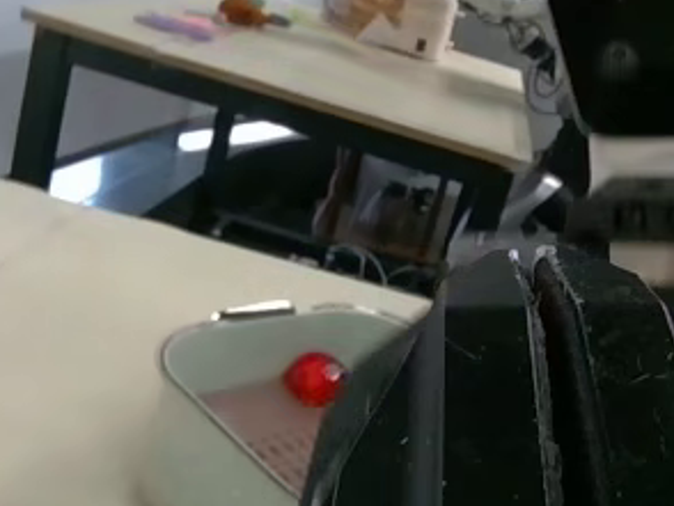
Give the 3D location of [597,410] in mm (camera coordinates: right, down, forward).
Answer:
(19, 12, 65)

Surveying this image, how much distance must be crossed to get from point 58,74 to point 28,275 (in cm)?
80.0

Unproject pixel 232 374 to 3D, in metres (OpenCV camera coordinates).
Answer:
(-0.048, 0.057, 0.435)

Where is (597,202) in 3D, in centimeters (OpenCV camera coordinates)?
(5.5, -1.1, 18.6)

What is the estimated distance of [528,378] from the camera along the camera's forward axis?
0.068 metres

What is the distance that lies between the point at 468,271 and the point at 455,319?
0.40 inches

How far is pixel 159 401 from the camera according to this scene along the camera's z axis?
0.371 meters

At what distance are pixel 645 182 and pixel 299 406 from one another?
289 millimetres

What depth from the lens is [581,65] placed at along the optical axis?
0.552ft

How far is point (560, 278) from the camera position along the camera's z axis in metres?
0.079

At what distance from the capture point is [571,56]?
16.8 centimetres

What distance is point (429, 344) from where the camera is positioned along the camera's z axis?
73mm

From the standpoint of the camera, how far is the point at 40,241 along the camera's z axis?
0.640 metres

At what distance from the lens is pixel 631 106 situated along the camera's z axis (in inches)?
6.75

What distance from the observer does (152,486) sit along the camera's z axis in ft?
1.260
